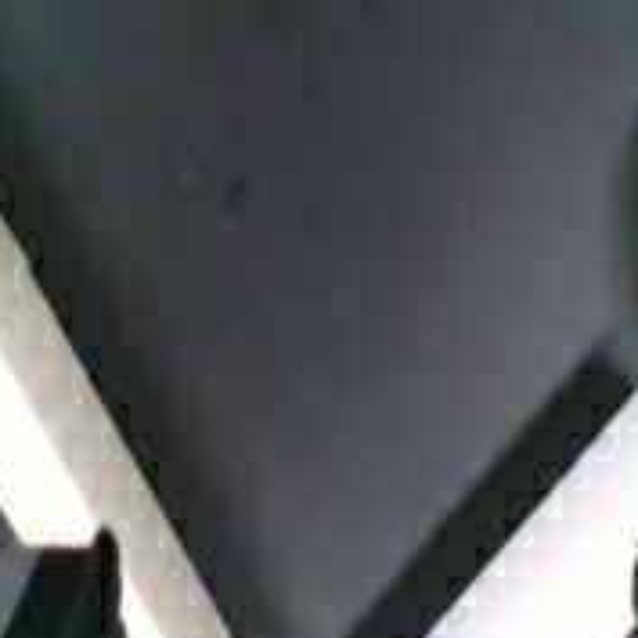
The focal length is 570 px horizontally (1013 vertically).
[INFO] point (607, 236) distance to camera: 0.194 metres
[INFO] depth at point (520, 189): 0.191 metres
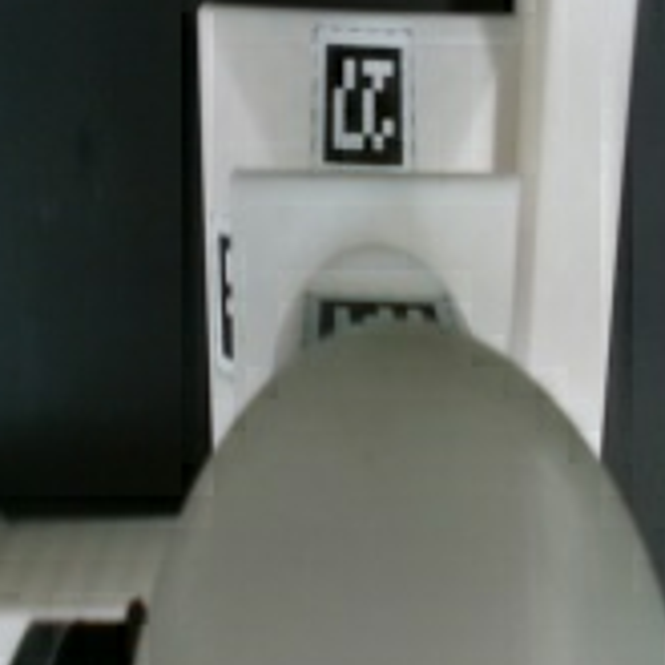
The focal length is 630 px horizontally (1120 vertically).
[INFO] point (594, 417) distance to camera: 0.168 metres
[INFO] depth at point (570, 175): 0.157 metres
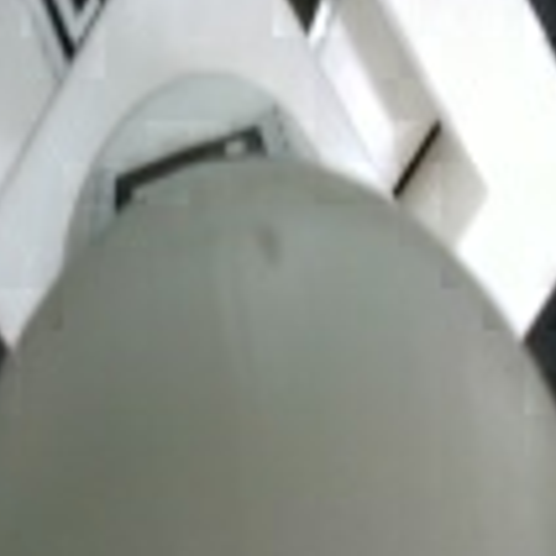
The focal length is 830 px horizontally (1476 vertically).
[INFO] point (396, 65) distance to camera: 0.193 metres
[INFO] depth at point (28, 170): 0.134 metres
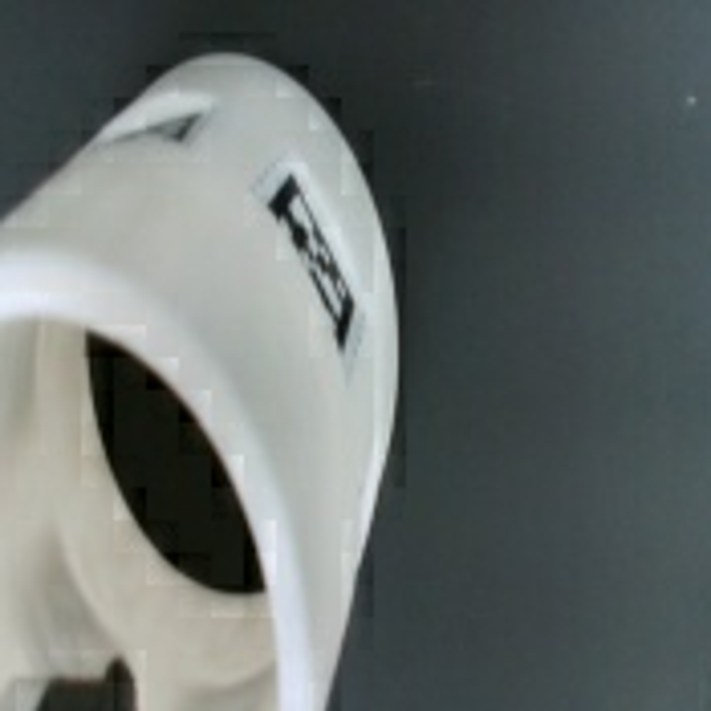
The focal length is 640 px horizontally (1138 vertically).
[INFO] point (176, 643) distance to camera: 0.160 metres
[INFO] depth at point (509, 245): 0.175 metres
